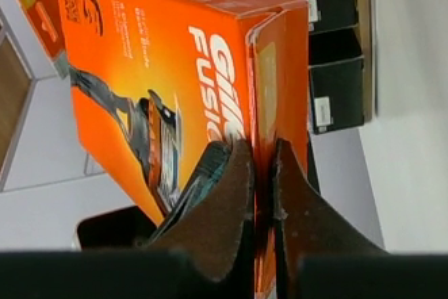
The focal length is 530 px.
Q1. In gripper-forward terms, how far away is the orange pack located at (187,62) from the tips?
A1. 0.030 m.

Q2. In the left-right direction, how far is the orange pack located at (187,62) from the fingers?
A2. Left: 0.025 m.

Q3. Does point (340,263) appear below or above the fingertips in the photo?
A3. Below.

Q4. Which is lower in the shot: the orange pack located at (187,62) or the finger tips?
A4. The finger tips.

